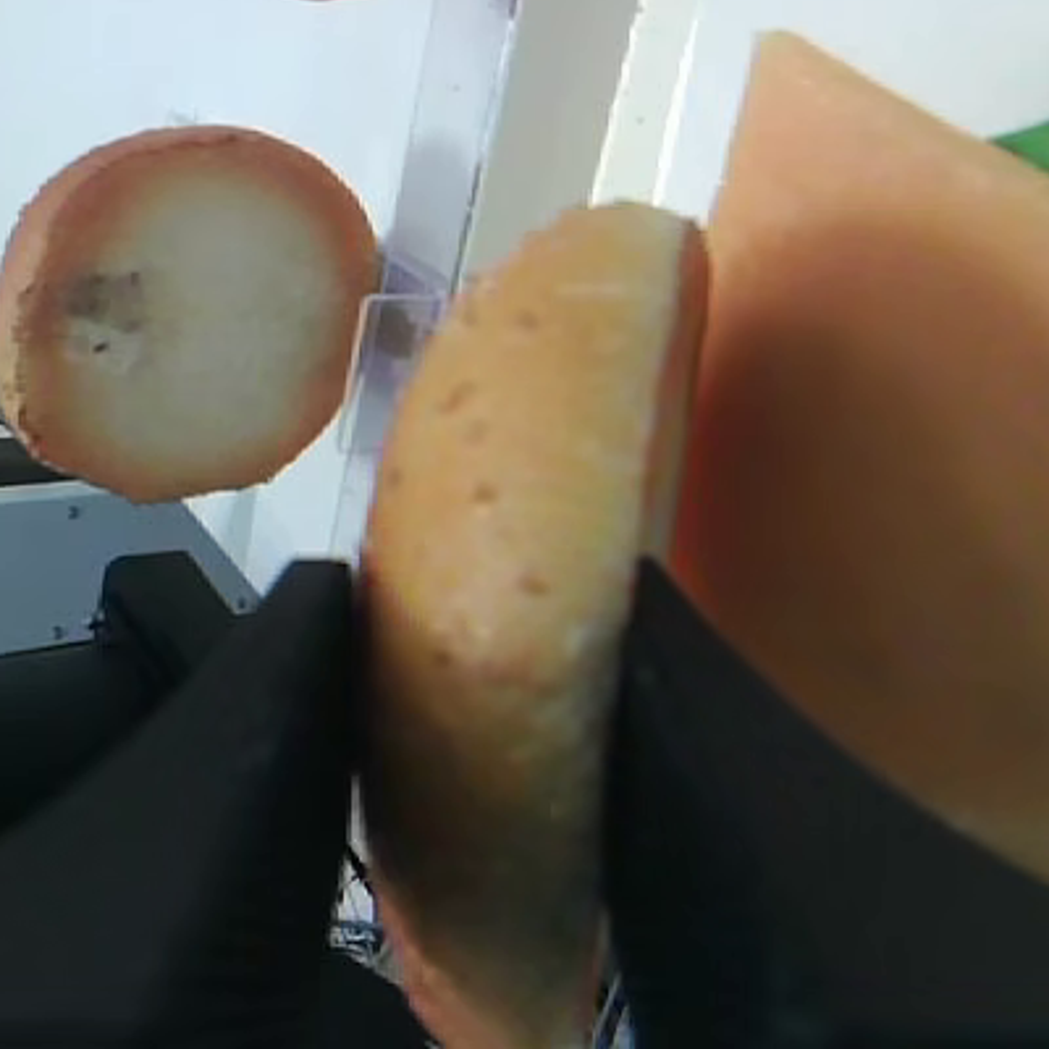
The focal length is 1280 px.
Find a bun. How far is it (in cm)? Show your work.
Location: (184, 281)
Opposite edges: (123, 494), (231, 129)
Size in the image = √((231 − 123)² + (494 − 129)²) = 381 px
Real size ≈ 8.9 cm
Depth = focal length × real size / size in the image = 1280 × 8.9 / 381 = 29.9 cm
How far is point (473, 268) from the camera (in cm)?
27.4
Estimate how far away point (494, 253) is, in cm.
27.4
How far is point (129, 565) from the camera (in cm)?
47.3
